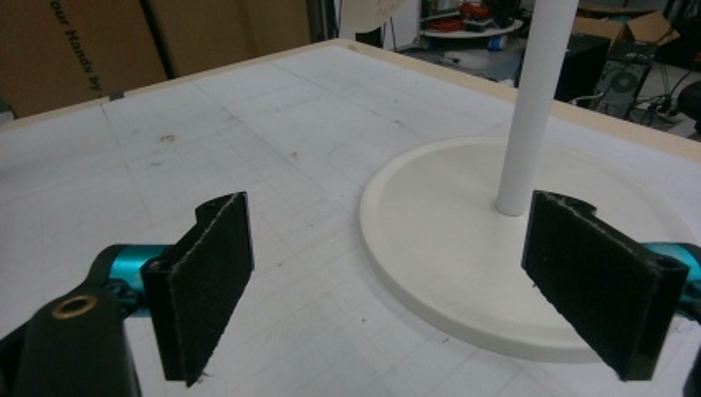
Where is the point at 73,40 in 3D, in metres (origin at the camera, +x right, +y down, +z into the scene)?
(-1.064, -0.606, 1.373)

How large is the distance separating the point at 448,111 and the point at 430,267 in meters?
0.24

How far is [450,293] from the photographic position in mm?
193

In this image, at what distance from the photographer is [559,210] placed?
0.09 meters

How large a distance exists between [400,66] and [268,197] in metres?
0.34

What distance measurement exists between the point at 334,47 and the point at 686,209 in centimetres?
54.5

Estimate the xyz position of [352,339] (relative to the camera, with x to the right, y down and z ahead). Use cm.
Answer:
(0.2, 7.5, 18.9)

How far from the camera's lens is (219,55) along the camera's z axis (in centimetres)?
180.1

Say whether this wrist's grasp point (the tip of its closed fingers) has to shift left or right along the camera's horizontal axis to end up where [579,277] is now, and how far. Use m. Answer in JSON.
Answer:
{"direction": "right", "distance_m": 0.043}

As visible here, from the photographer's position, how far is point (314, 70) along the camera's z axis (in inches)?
21.37

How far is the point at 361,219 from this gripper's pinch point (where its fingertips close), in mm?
136

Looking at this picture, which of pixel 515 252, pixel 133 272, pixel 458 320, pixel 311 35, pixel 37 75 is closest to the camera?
pixel 133 272

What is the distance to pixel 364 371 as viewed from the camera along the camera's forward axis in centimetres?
17.5

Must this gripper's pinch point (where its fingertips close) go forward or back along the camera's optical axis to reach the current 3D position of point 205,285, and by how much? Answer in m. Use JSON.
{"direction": "back", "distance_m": 0.035}

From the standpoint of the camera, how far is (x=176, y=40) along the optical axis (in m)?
1.64

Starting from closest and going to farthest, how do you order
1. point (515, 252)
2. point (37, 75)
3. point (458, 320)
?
point (458, 320)
point (515, 252)
point (37, 75)

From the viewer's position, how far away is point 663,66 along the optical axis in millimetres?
2173

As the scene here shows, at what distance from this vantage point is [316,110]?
0.43m

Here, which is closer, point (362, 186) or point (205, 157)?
point (362, 186)

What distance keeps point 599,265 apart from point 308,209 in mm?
222

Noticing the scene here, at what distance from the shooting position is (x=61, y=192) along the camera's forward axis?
322 millimetres

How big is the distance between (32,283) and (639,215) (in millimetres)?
401

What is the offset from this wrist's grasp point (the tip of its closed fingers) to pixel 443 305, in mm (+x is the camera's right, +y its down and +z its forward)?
(40, 49, 75)

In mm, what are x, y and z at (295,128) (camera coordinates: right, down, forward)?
(-60, -76, 393)

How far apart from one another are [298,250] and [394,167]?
106 millimetres

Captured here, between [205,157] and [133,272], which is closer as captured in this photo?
[133,272]

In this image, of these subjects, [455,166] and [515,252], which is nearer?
[515,252]
